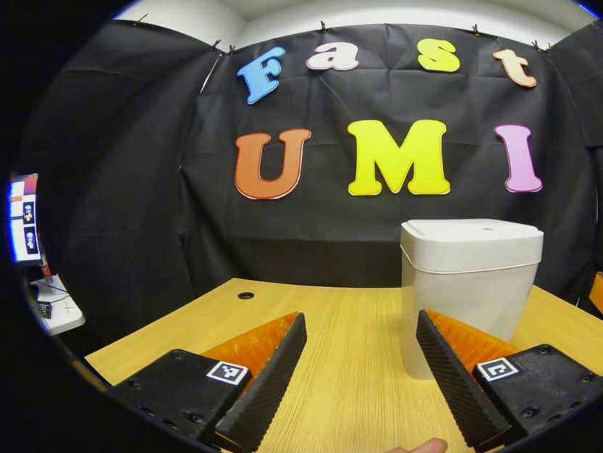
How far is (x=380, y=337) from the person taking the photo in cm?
40.5

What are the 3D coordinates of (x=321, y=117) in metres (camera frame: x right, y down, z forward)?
(0.048, -0.438, 0.745)

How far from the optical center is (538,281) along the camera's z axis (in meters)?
0.491

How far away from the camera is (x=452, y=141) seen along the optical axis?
2.035ft

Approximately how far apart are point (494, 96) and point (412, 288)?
0.883 meters

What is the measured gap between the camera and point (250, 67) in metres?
0.795

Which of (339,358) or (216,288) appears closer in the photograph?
(339,358)

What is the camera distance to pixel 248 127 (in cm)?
80.4

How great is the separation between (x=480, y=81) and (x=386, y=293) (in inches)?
38.38

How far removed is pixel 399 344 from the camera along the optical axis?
1.194 feet

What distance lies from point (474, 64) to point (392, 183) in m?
0.731

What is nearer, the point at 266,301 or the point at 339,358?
the point at 339,358

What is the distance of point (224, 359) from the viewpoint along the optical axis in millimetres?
90

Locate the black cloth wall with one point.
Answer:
(141, 193)

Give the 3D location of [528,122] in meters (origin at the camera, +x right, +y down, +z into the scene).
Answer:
(0.771, -0.437, 0.436)

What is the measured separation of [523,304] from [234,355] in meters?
0.333

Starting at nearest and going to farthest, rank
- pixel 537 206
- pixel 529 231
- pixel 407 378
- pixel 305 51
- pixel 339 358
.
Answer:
pixel 529 231
pixel 407 378
pixel 339 358
pixel 537 206
pixel 305 51

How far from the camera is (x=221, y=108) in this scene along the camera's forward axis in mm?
820

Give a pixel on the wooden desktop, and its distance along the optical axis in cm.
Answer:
(344,388), 27.5 cm
